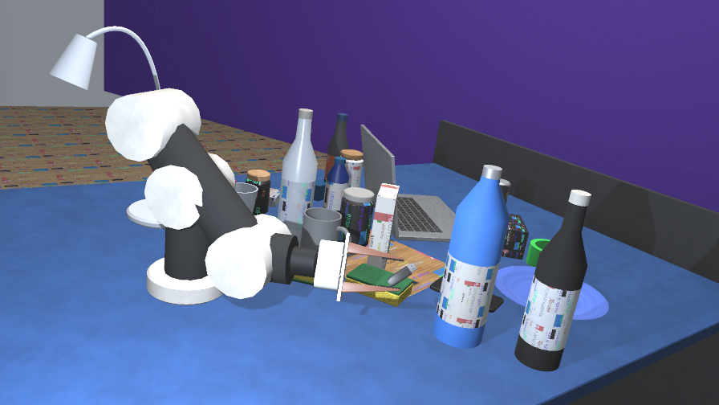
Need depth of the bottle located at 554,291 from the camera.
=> 93.7 cm
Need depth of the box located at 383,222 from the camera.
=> 122.2 cm
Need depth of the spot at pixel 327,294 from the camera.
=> 113.2 cm
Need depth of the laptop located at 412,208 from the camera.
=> 165.0 cm
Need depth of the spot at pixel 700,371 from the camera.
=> 151.9 cm
